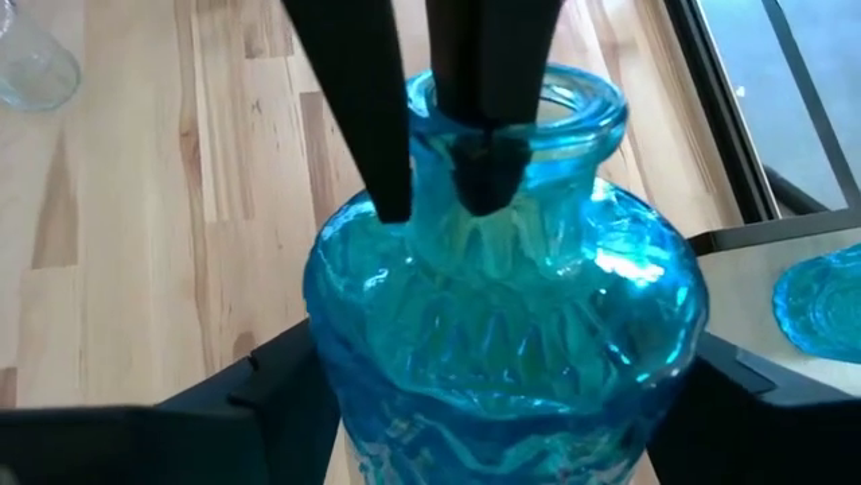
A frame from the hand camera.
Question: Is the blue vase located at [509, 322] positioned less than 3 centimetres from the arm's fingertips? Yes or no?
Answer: no

